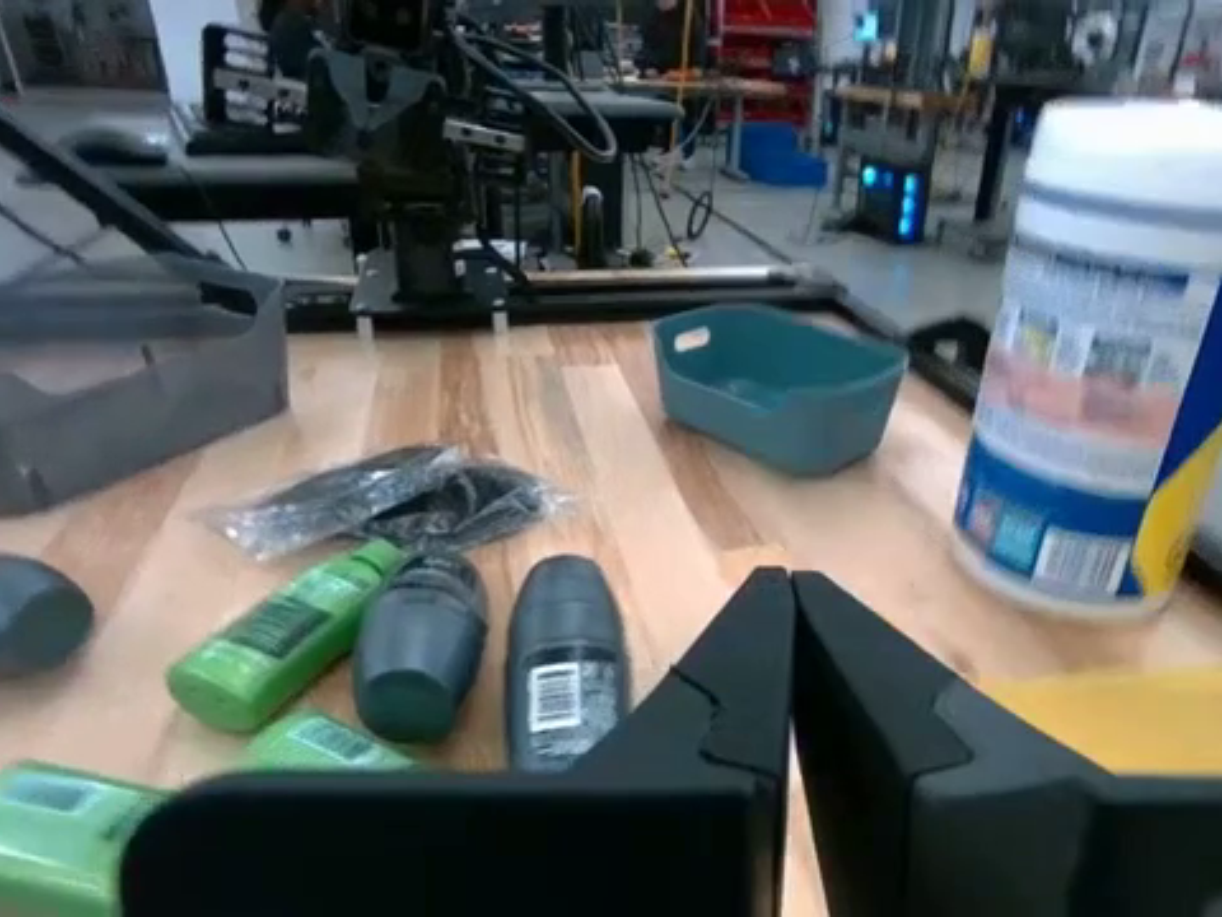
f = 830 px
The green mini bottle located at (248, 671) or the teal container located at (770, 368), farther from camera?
the teal container
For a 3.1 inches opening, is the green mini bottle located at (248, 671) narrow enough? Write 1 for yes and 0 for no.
1
